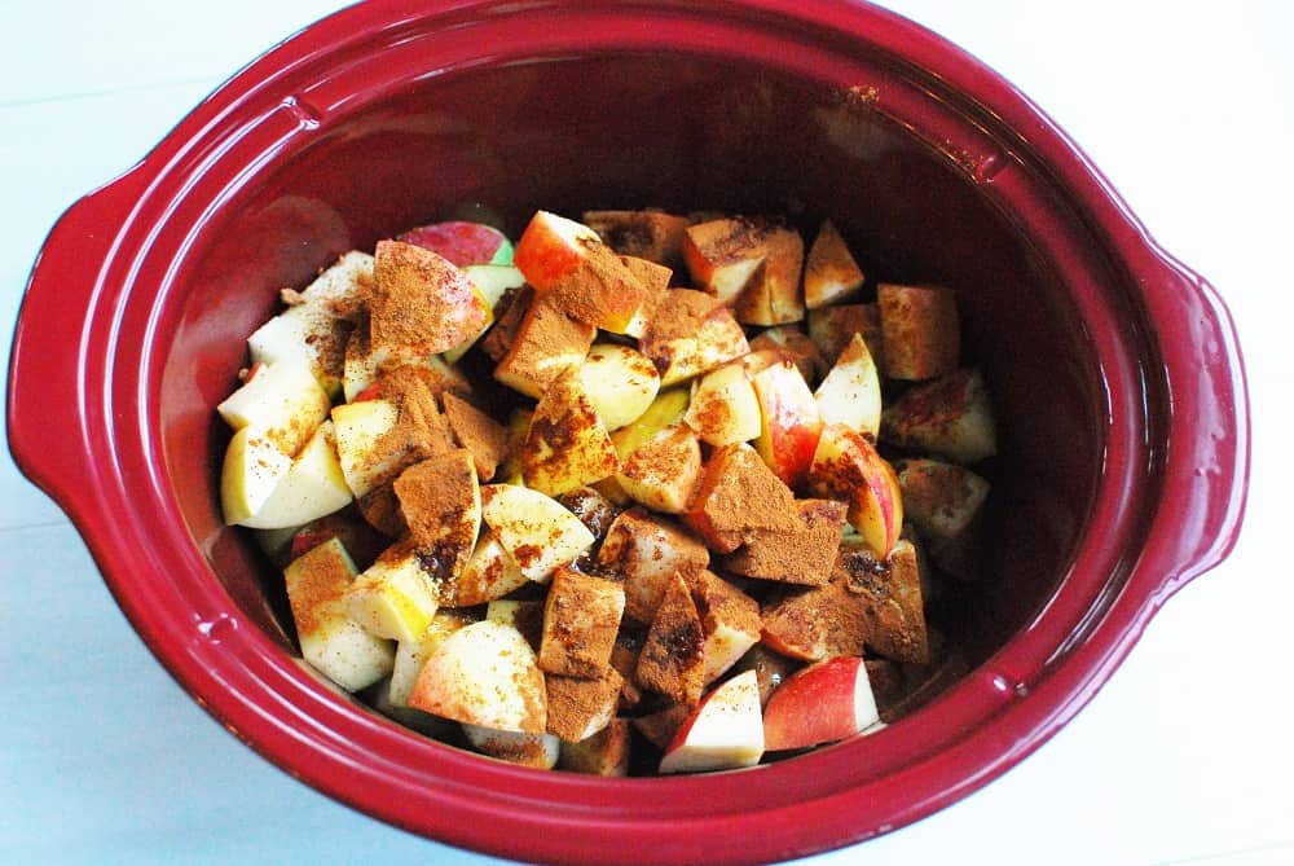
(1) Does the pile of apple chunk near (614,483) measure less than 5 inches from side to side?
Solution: No.
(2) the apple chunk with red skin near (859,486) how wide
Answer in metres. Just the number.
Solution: 0.020
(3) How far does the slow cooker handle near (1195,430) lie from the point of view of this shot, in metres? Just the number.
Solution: 0.458
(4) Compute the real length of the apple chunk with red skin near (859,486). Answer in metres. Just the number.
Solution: 0.040
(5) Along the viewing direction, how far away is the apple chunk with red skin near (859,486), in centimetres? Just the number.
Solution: 49.5
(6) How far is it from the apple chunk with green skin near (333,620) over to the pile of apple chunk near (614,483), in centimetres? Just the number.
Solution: 9.0
